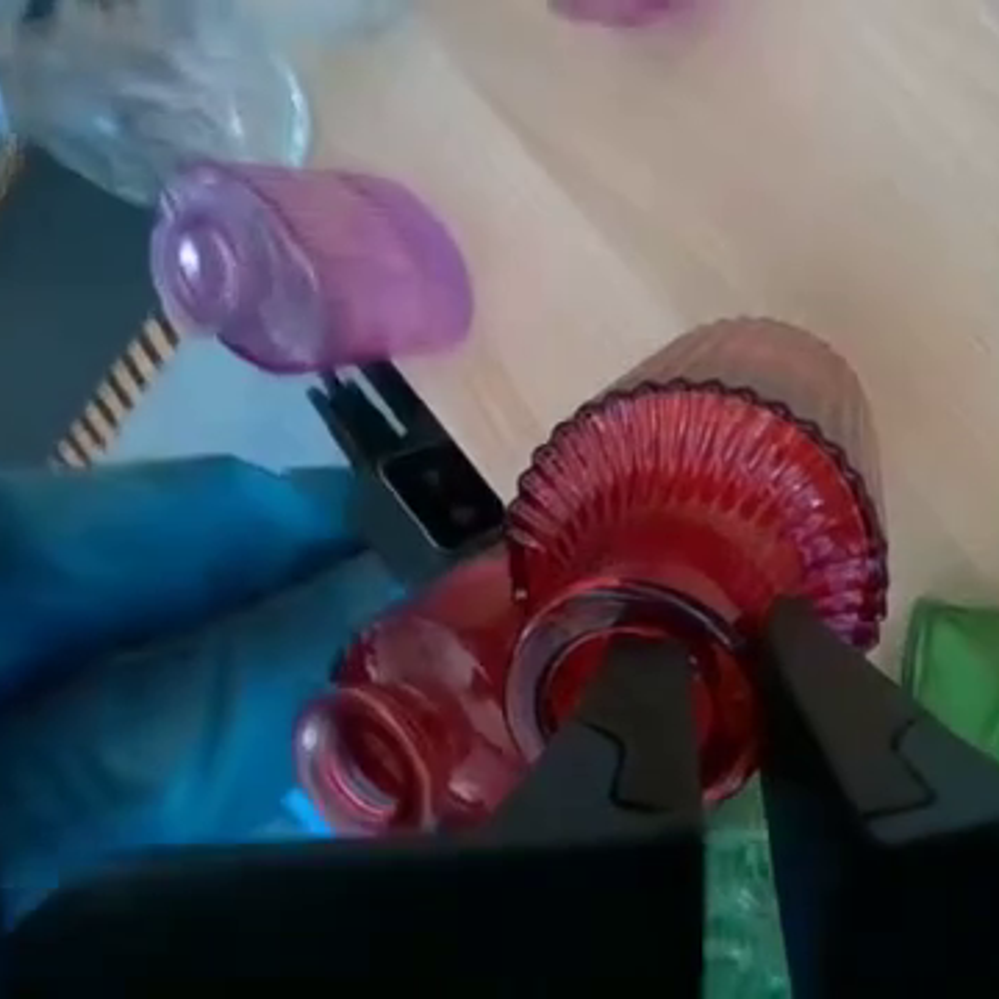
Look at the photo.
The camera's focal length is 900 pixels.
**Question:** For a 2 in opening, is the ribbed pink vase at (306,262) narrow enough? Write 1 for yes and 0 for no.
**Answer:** 0

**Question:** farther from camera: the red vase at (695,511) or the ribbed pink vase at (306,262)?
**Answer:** The ribbed pink vase is further.

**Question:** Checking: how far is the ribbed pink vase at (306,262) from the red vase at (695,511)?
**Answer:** It comes to 15.9 cm.

